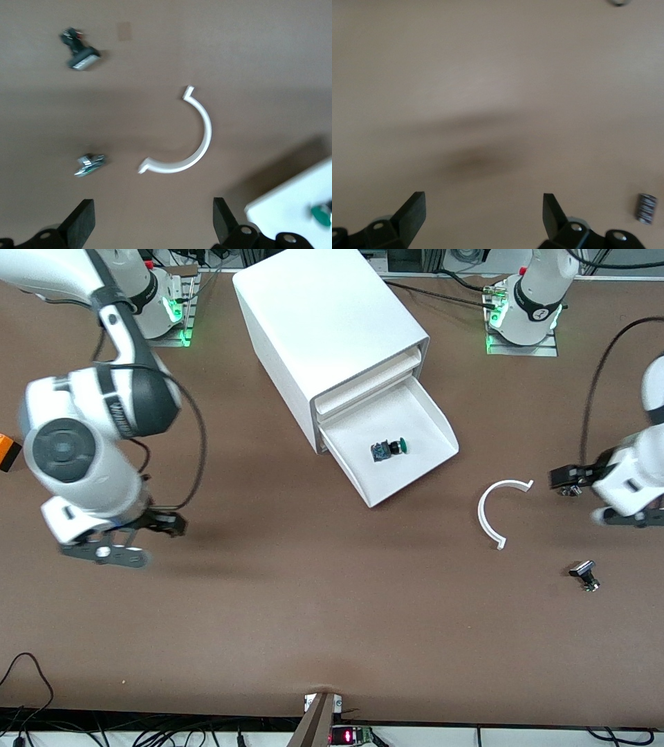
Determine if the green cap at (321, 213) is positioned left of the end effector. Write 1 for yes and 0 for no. 0
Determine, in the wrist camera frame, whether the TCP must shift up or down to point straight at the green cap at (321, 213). down
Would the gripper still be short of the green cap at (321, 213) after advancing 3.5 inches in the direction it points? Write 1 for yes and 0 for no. 1
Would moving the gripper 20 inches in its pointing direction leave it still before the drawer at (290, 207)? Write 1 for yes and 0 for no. 0
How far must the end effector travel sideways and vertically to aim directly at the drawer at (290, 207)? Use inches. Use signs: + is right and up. 9.3, -4.1
